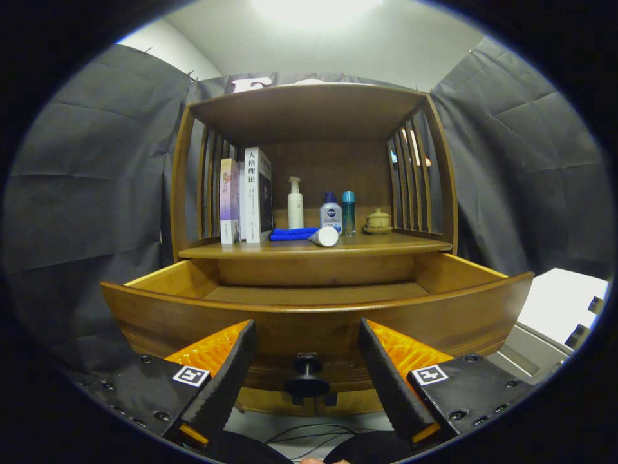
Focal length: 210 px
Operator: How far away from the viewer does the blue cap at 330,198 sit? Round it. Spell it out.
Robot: Fifty-eight centimetres
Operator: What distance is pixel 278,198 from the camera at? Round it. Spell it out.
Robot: Sixty-nine centimetres
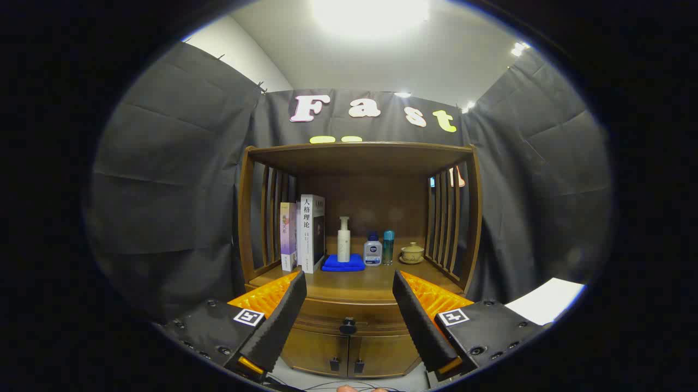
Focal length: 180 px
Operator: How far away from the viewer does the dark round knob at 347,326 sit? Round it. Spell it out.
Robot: Thirty centimetres
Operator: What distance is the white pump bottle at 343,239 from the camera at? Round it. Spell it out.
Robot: Fifty-eight centimetres
